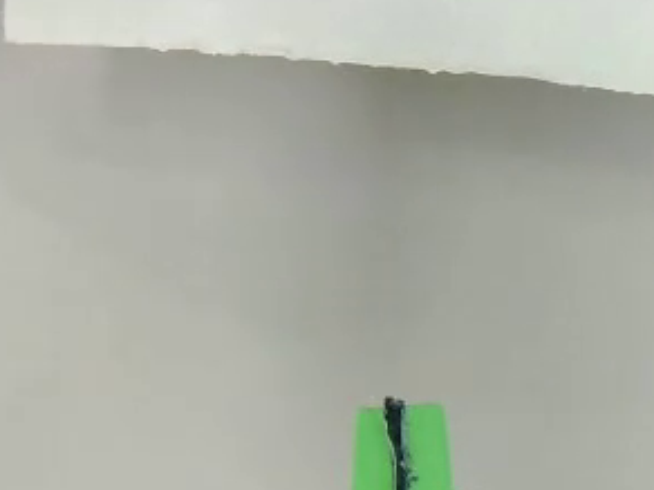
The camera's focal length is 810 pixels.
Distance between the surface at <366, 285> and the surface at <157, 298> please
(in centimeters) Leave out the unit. 10.8
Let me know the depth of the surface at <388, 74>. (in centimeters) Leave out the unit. 35.4
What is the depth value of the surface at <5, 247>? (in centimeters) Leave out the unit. 41.5
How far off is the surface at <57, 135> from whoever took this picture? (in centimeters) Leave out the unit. 38.8
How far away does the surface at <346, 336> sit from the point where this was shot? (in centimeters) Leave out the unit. 40.0
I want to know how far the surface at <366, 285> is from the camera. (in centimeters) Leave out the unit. 38.9
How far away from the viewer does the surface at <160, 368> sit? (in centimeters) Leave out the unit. 42.5
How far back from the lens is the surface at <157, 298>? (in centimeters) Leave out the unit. 41.0
